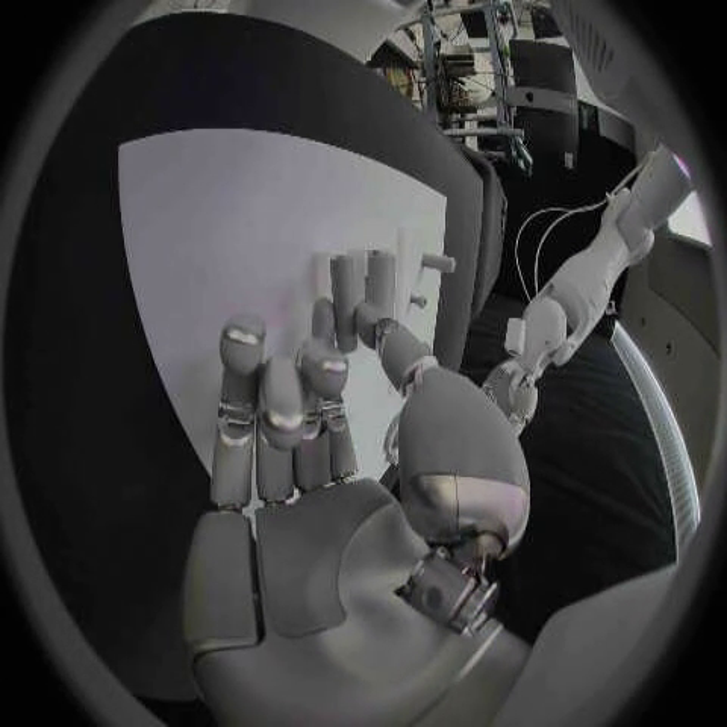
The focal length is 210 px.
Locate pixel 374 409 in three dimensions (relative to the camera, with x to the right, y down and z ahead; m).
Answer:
(0.022, 0.049, 0.256)

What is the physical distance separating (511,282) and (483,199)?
2.90 m

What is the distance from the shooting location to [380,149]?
14.9cm

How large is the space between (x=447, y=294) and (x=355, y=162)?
0.31 m

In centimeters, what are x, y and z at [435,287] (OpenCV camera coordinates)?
(12.6, -9.7, 30.8)

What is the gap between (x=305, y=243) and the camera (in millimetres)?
123

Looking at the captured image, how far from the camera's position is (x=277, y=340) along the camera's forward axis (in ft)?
0.42

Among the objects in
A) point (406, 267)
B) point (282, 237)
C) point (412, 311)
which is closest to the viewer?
point (282, 237)

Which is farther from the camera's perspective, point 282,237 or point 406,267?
point 406,267

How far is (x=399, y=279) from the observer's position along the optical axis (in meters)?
0.21

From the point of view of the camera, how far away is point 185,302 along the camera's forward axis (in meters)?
0.08

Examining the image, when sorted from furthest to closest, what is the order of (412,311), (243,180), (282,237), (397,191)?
(412,311), (397,191), (282,237), (243,180)

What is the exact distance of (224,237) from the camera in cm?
8.5

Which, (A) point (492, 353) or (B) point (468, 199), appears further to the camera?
(A) point (492, 353)

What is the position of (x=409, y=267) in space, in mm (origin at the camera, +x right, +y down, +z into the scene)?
(62, -90, 227)

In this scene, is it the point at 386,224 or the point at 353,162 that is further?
the point at 386,224

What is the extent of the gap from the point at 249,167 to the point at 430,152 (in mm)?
249

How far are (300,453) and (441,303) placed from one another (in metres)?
0.36

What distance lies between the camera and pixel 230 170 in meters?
0.07

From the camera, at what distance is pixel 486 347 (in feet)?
5.68

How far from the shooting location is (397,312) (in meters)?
0.23

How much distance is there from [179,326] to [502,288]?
3.88m

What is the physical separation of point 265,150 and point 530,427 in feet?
4.75
